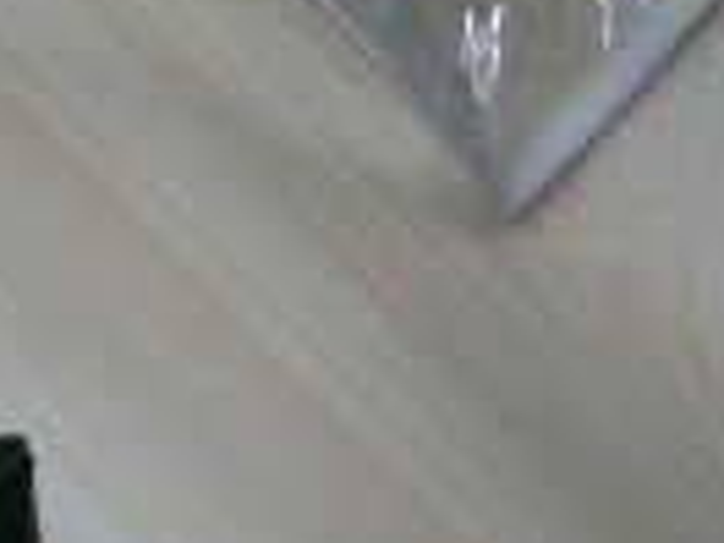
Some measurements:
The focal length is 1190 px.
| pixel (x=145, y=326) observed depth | 23.6 cm |
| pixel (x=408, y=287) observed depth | 22.9 cm |
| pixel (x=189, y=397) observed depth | 23.2 cm |
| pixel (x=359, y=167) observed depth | 23.6 cm |
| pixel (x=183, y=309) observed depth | 23.5 cm |
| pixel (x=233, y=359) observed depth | 23.2 cm |
